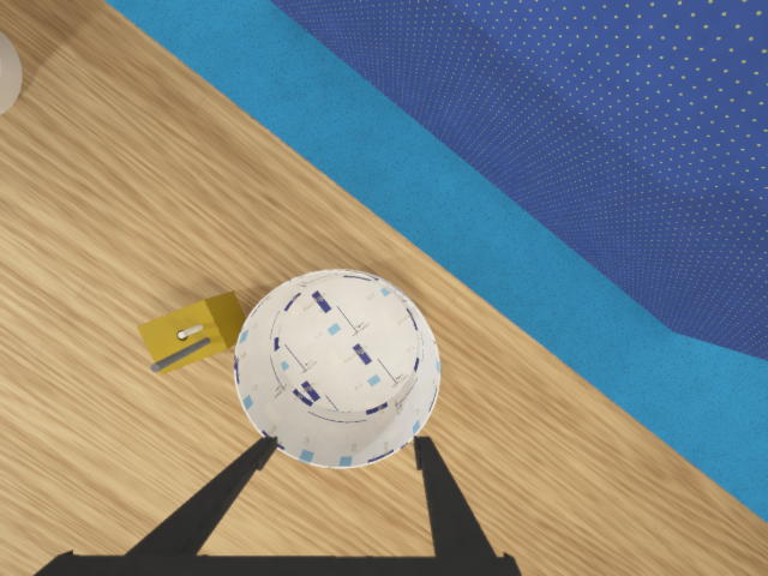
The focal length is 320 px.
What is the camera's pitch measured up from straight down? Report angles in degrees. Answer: 8
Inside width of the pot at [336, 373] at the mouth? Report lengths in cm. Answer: 17.0
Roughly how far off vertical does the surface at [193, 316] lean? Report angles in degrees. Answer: 90
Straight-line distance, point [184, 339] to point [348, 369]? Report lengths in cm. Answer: 15.9
